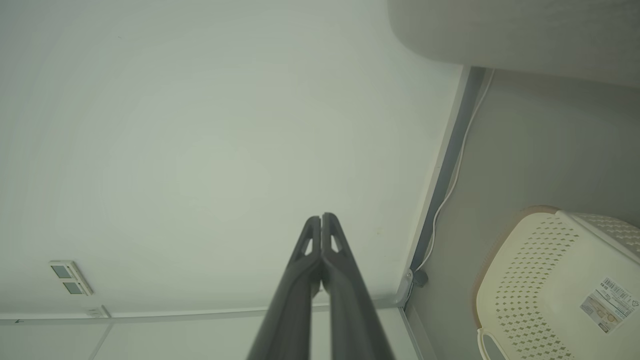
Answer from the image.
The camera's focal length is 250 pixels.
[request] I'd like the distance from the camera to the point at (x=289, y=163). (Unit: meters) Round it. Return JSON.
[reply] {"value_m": 0.73}
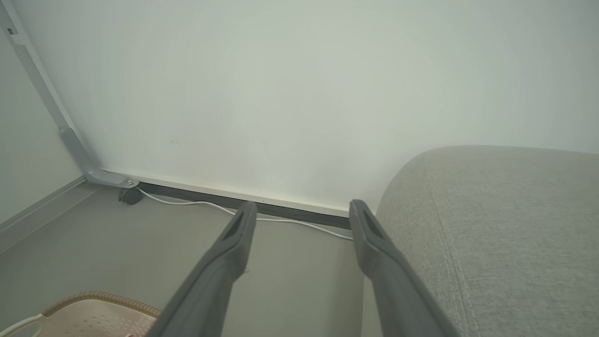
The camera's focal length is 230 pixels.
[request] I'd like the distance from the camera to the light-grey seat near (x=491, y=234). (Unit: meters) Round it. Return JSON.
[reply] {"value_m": 0.17}
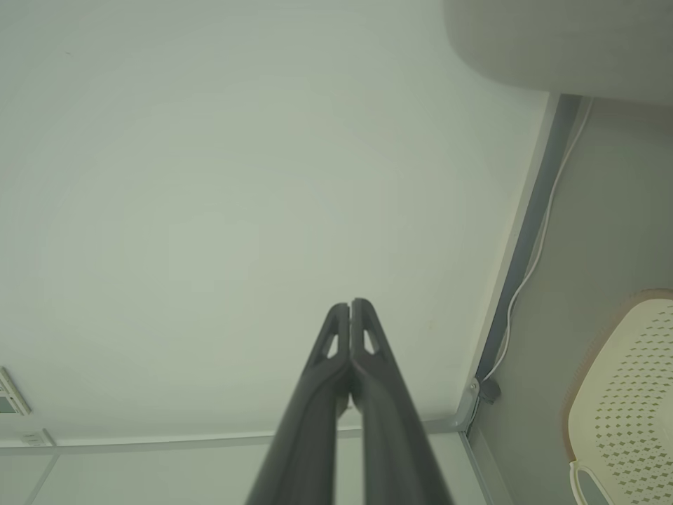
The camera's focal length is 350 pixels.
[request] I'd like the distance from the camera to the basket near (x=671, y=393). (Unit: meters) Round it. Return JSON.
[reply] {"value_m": 0.43}
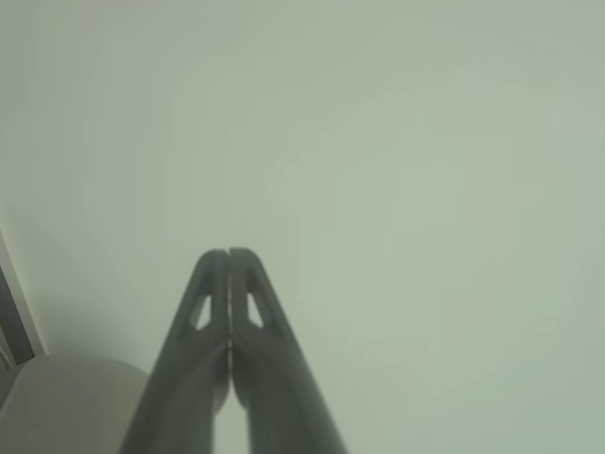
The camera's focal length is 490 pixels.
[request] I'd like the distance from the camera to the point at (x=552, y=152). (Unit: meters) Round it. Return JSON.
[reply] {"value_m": 0.76}
